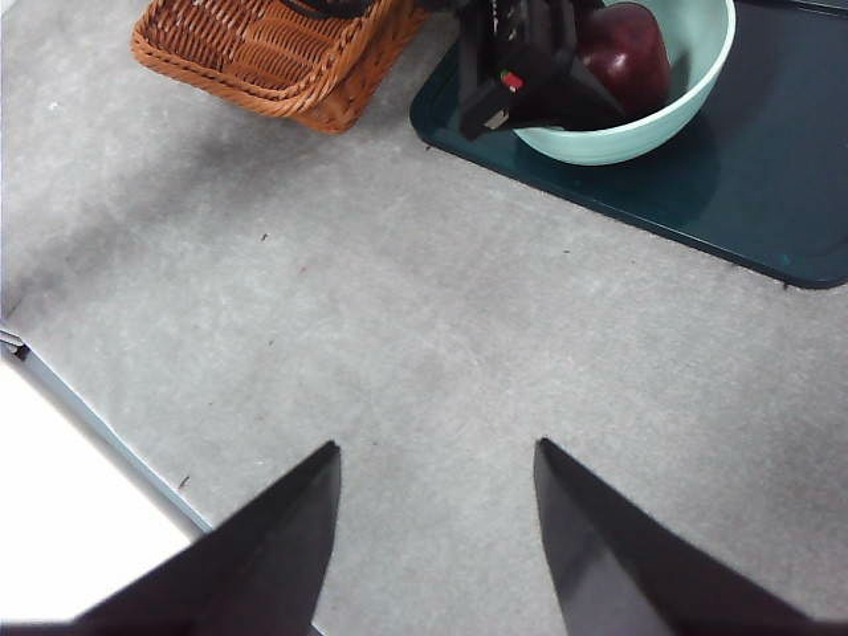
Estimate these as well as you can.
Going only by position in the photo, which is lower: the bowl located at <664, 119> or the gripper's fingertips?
In the photo, the gripper's fingertips appear lower than the bowl located at <664, 119>.
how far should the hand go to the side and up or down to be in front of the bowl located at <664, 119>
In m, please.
I'd say 0.102m to the right and 0.057m up.
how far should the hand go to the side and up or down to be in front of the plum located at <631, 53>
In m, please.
I'd say 0.092m to the right and 0.085m up.
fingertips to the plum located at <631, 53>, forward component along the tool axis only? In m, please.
0.202m in the pointing direction.
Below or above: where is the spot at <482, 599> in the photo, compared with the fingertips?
In the photo, the spot at <482, 599> is below the fingertips.
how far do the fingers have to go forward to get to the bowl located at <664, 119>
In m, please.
0.177m.
